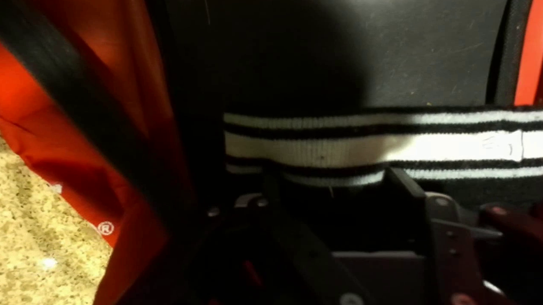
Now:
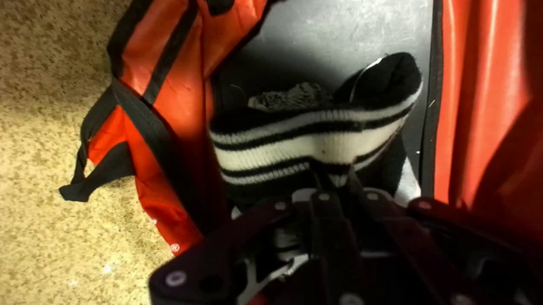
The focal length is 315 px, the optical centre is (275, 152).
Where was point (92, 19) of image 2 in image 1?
out of view
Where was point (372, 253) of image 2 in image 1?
on the gripper
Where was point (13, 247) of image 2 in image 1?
out of view
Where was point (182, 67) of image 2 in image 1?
out of view
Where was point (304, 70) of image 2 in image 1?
out of view
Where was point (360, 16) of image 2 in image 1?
out of view
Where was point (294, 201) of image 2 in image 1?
on the gripper
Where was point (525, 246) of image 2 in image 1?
on the gripper
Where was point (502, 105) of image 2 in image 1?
out of view
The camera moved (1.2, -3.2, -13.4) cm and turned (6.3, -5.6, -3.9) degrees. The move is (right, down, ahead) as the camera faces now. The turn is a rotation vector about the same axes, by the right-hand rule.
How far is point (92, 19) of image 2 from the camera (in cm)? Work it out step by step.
In image 1: out of view, so can't triangulate
Depth ≈ 32.7 cm
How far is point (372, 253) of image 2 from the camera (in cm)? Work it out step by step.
In image 1: it moves with the camera, so can't triangulate
Depth ≈ 10.0 cm
